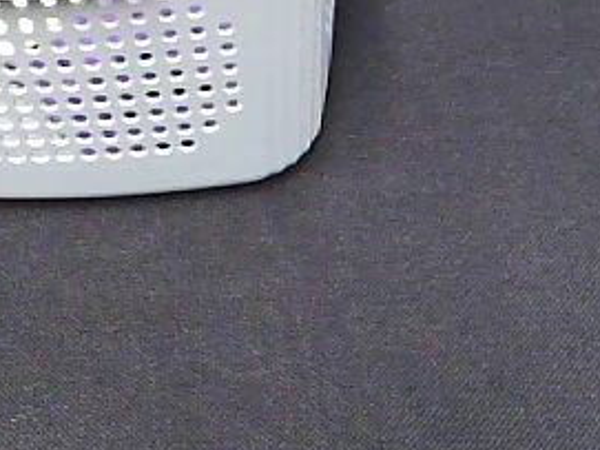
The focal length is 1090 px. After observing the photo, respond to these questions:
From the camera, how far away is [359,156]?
0.44 meters

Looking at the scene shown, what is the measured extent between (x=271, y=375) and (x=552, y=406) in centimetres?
9.4

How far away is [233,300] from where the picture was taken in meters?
0.40

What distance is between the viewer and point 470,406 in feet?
1.22

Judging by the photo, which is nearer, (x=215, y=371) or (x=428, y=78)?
(x=215, y=371)

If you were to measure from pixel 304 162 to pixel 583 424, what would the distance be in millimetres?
146

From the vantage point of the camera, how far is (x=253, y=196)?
43.0 centimetres

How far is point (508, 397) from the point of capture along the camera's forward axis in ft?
1.22

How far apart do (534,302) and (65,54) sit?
0.18 m

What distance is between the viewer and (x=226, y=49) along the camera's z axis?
36.8 cm

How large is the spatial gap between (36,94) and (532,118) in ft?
0.65

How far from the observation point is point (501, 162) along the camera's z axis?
435mm

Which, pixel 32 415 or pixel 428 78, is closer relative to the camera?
pixel 32 415

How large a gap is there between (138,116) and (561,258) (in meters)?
0.16

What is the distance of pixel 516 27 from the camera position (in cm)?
48.2

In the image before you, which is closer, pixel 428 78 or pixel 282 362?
pixel 282 362

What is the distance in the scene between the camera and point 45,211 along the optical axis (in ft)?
1.41

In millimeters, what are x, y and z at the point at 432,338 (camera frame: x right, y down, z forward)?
(46, 39, 388)

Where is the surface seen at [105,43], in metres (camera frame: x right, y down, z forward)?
(-0.065, -0.060, 0.358)

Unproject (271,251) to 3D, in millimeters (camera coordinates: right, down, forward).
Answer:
(-11, 10, 413)

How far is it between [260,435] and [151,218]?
10.3 cm
